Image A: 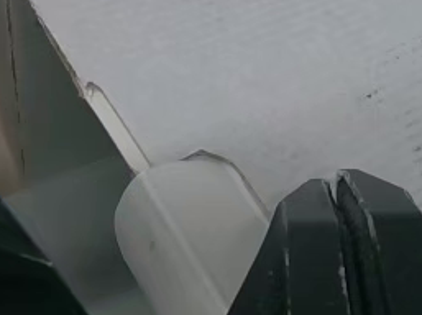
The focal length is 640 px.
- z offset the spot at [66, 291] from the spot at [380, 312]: 3.0 centimeters
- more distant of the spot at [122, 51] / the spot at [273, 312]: The spot at [122, 51]
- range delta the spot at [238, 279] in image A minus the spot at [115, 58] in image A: -2.4 centimeters
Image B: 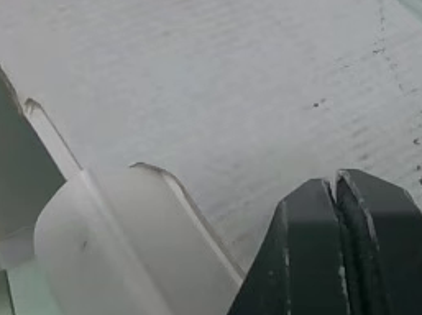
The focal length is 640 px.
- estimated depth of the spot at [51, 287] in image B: 10.1 centimeters
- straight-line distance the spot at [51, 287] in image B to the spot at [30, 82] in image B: 3.8 centimeters
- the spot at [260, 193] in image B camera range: 10.3 centimeters
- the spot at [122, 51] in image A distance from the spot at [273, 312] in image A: 6.3 centimeters
